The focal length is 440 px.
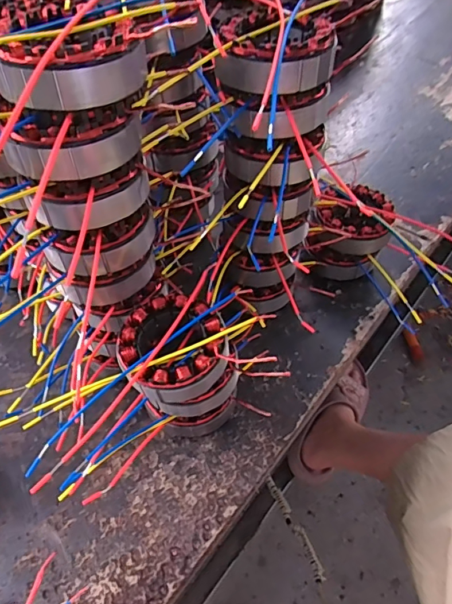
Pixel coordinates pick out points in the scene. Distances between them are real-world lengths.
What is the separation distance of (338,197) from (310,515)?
25.53 inches

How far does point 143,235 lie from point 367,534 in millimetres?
781

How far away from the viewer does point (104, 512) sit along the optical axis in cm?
36.7

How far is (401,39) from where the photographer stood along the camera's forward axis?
96.0 cm

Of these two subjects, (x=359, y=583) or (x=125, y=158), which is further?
(x=359, y=583)

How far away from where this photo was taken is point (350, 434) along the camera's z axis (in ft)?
2.276

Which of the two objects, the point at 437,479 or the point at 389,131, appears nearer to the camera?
the point at 437,479

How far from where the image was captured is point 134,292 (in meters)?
0.371

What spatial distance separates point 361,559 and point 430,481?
388 millimetres

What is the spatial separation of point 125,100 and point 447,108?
0.687 meters

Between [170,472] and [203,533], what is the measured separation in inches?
2.33

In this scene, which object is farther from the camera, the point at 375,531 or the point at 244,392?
the point at 375,531

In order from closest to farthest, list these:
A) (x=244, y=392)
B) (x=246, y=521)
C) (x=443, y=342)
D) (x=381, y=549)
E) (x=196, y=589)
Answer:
1. (x=244, y=392)
2. (x=196, y=589)
3. (x=246, y=521)
4. (x=381, y=549)
5. (x=443, y=342)

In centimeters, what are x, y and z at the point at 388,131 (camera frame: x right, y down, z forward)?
(25.7, -26.9, 72.7)

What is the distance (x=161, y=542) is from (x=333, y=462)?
1.431ft

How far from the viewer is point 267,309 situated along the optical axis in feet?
1.603

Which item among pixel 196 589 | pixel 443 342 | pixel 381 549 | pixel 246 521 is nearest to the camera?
pixel 196 589

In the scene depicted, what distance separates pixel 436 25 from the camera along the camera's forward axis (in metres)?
0.993

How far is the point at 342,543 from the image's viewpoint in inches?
32.85

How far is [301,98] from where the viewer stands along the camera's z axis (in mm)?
332

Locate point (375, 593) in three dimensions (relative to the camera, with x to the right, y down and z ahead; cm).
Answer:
(26.9, 52.6, 78.3)

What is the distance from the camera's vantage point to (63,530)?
0.358 metres

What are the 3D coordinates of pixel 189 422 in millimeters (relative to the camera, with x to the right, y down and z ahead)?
(-33, 106, 386)
